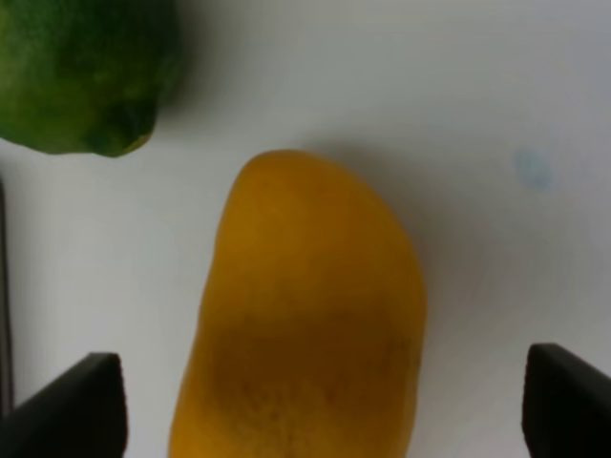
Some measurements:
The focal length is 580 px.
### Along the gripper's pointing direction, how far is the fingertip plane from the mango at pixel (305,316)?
18 mm ahead.

